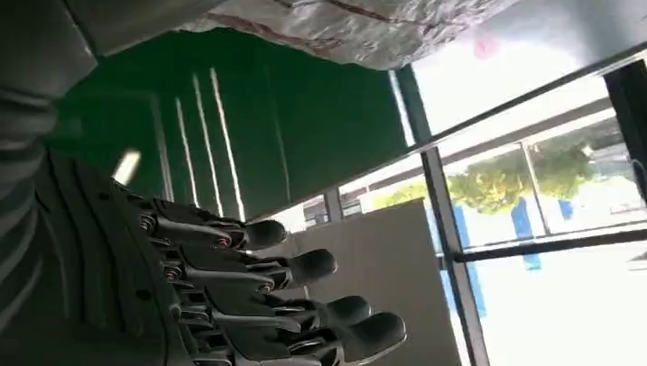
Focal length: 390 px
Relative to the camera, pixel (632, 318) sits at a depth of 2.34m.
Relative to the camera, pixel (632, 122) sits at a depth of 2.26m.
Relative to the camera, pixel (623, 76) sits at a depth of 2.30m.
